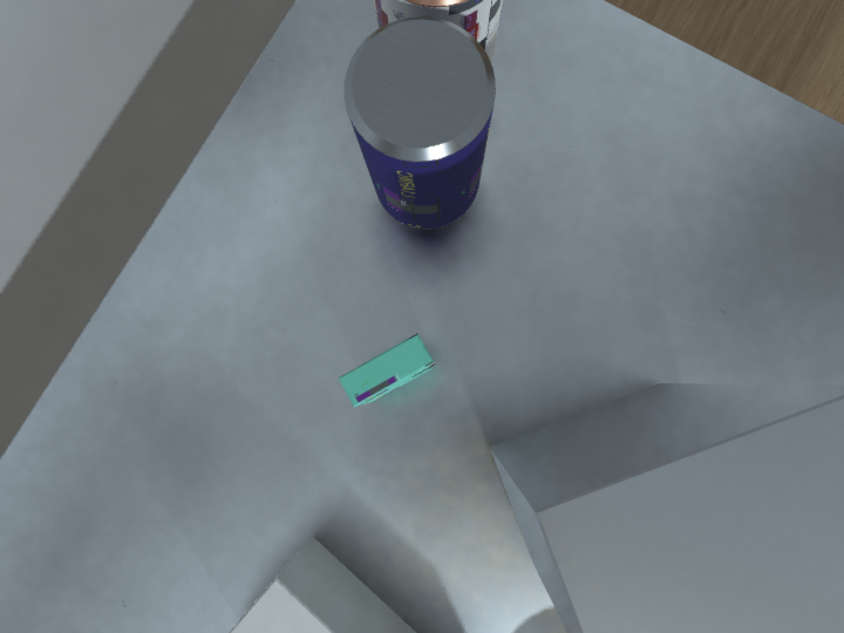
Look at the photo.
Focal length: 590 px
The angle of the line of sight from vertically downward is 7°.
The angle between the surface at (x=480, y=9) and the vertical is 0°.
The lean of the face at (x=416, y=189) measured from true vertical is 0°.
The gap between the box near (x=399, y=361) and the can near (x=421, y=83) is 7.1 centimetres.
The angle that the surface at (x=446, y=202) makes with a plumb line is 0°.
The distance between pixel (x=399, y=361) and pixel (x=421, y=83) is 12.4 centimetres.
